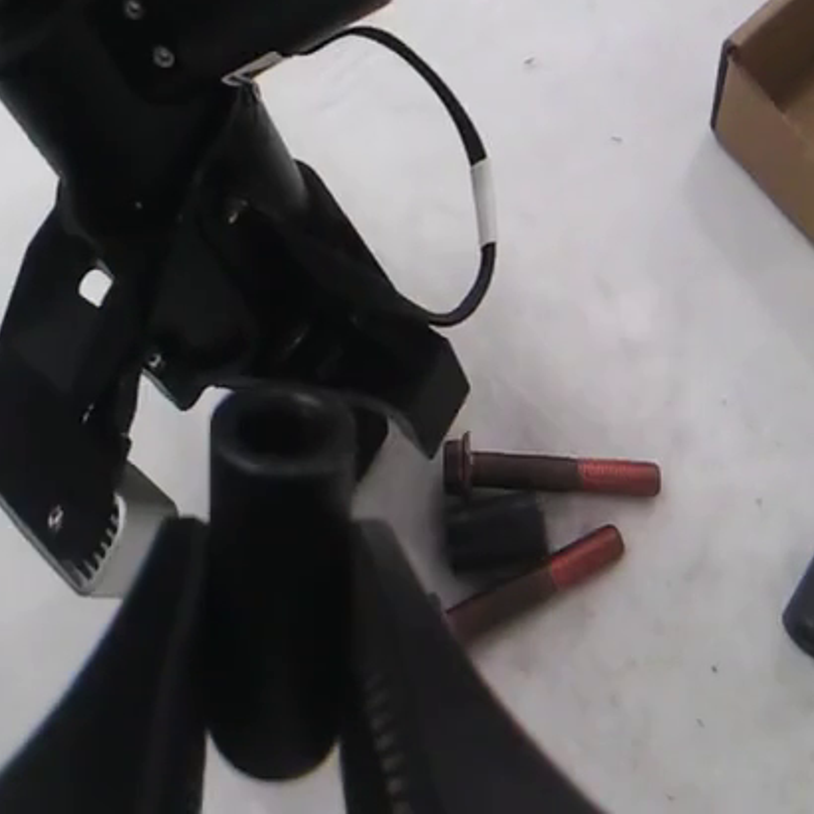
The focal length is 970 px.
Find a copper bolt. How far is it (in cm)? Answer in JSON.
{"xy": [469, 467], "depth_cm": 31.9}
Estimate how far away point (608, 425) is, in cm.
32.5
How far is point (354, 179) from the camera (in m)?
0.398
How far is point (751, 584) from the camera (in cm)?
29.2
